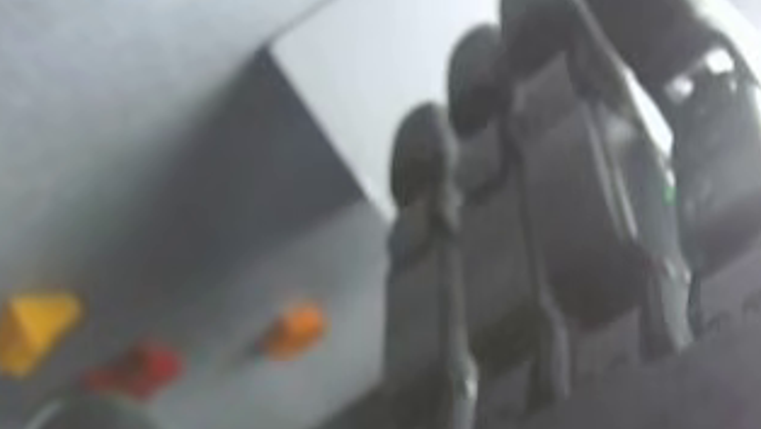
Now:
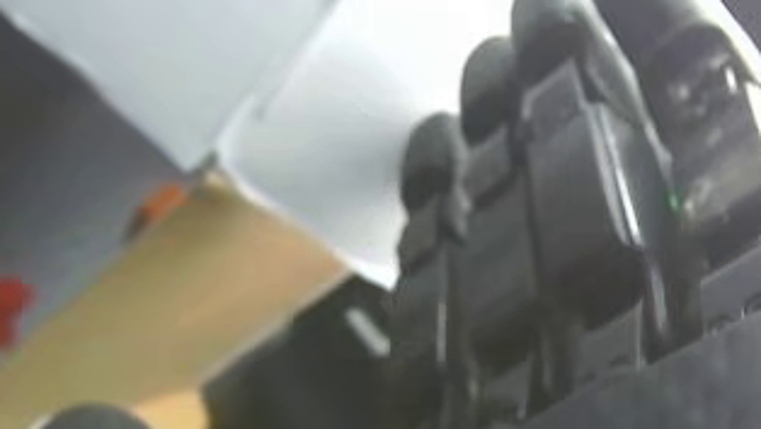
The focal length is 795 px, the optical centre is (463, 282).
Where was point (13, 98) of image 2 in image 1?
[263, 228]
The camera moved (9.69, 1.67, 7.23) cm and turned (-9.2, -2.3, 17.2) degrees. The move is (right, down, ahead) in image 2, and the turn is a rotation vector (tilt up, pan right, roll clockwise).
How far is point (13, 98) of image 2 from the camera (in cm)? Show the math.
Match in image 1: (263, 228)
Lens distortion: small
Corrected for the turn = (263, 228) rotated by (9.2, 2.3, -17.2) degrees = (267, 158)
Shift in x = 267 - 13 = 254 px
Pixels from centre = 267 - 463 = -196 px
Depth = (focal length · move right - pixels from centre · move ahead) / shift = (795 · 9.69 - (-196) · 7.23) / 254 = (7703.55 - (-1417.08)) / 254 = 9120.63 / 254 = 35.9 cm
